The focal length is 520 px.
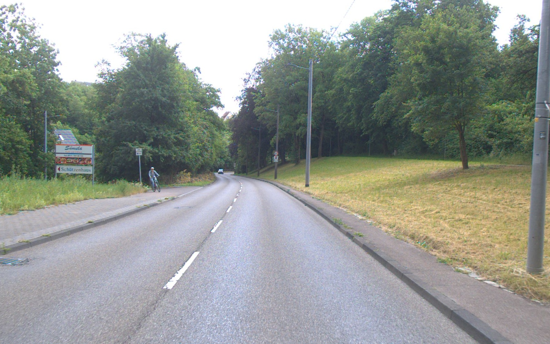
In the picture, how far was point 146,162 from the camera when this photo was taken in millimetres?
44478

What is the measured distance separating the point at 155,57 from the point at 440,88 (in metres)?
26.2

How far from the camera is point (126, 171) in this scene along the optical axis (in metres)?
46.7

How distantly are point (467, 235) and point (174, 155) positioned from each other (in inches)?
1426

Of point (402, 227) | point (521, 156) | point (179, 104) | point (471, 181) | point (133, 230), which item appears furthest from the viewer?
point (179, 104)

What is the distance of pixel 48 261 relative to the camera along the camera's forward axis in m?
8.69

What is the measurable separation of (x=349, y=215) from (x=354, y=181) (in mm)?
18579

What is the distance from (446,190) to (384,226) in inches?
326

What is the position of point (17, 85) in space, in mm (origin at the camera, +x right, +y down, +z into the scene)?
(-27294, -8744, 55530)

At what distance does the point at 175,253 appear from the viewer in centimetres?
962

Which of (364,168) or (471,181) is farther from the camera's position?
(364,168)

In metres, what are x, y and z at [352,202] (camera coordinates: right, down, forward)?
(3.04, 1.16, 20.36)

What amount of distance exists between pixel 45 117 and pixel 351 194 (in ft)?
150

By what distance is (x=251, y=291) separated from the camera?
6.74m

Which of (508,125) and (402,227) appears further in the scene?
(508,125)

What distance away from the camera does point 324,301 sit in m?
6.22

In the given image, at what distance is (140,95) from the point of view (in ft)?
146

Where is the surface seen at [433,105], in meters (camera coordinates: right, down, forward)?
(8.77, -3.52, 28.69)

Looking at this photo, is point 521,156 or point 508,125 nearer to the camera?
point 521,156

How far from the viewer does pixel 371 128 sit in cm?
7183

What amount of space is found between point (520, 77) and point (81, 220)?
902 inches

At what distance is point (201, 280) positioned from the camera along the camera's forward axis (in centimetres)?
729

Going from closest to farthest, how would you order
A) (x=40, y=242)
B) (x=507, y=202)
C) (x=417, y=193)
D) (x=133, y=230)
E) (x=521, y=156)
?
(x=40, y=242) → (x=133, y=230) → (x=507, y=202) → (x=417, y=193) → (x=521, y=156)
